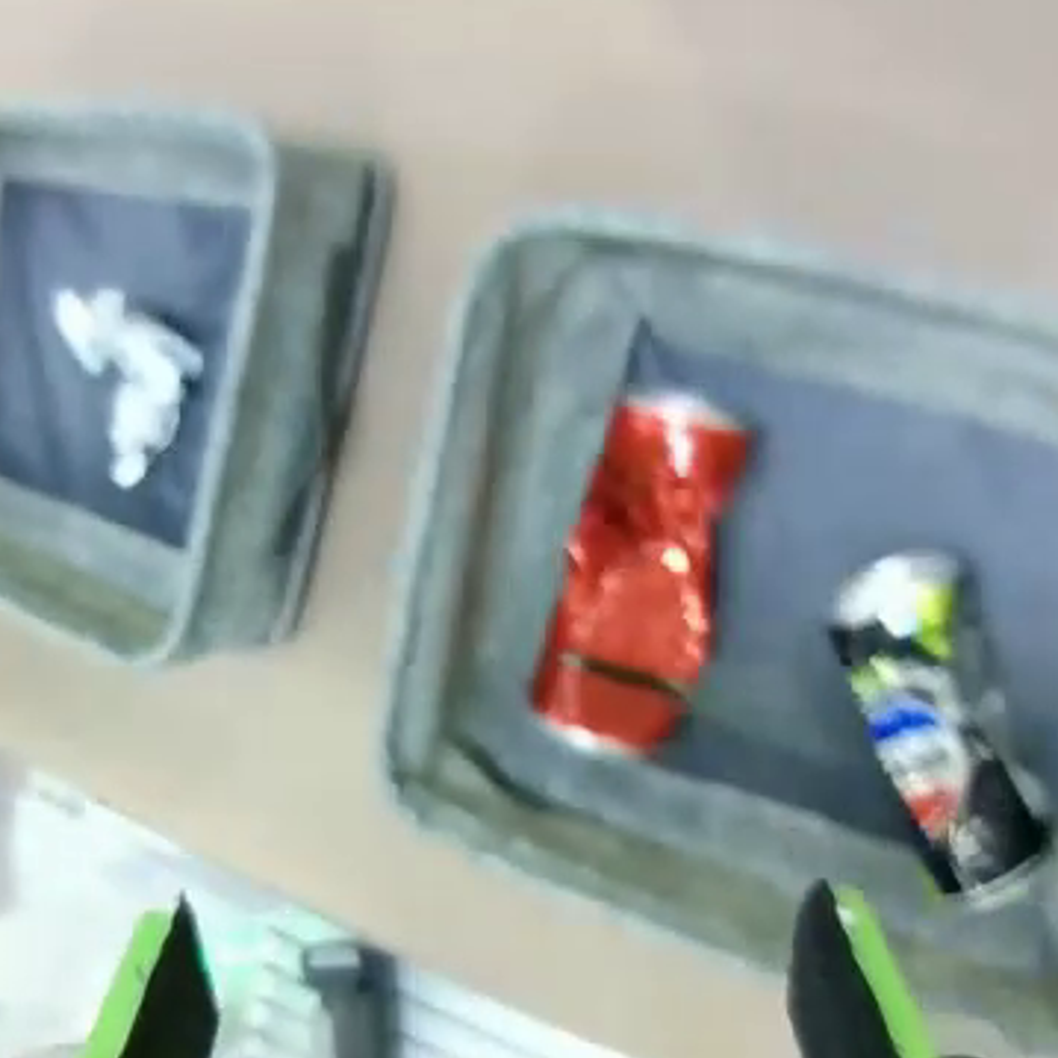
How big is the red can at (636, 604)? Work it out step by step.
Physical size ≈ 12.4 cm
Endpoints: (602, 746), (688, 396)
Apparent size = sqrt((688 - 602)^2 + (746 - 396)^2) = 360 px
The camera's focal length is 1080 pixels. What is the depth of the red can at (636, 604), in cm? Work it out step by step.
Depth = focal length * physical size / apparent size = 1080 * 12.4 / 360 = 37.2 cm
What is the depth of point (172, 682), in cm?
53.0
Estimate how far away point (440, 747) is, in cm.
41.2
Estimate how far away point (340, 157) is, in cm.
40.1
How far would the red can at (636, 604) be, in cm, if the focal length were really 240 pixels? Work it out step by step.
Depth = focal length * physical size / apparent size = 240 * 12.4 / 360 = 8.3 cm
